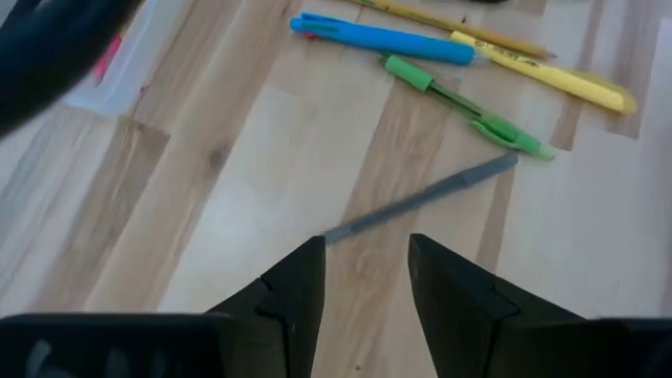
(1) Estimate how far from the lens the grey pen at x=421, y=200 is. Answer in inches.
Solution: Roughly 9.0in.
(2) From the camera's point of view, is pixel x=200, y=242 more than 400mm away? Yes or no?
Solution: No.
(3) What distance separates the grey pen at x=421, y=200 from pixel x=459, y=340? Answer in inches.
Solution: Roughly 6.3in.
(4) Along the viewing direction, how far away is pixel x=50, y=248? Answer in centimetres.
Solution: Roughly 21.8cm.
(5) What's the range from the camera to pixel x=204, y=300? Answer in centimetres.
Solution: Roughly 21.3cm.
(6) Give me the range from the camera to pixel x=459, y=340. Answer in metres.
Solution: Roughly 0.072m.
